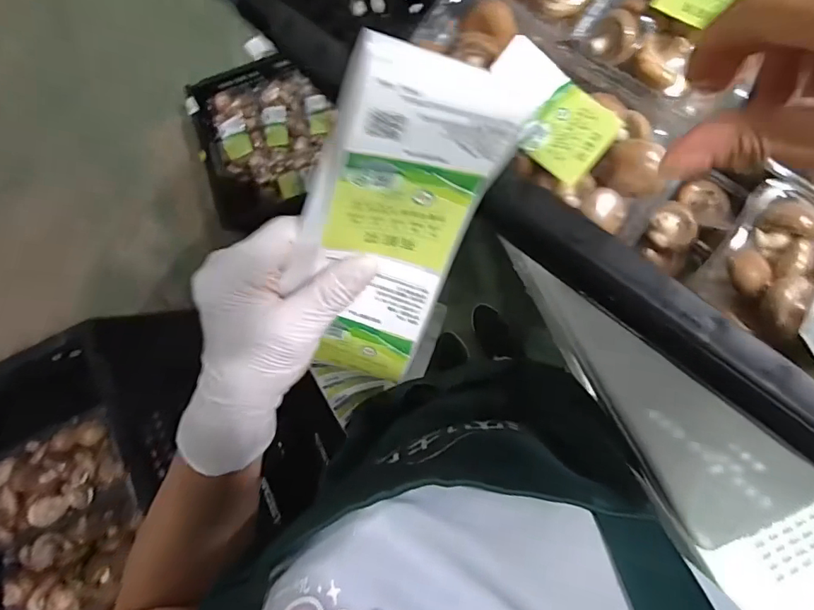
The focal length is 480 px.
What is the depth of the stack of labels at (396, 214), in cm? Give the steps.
Opposite edges: (450, 58), (340, 369)
Real size ≈ 15.0 cm
Size in pixels = √((450 - 340)² + (369 - 58)²) = 330 px
Distance from the camera = focal length · real size / size in pixels = 480 · 15.0 / 330 = 21.8 cm
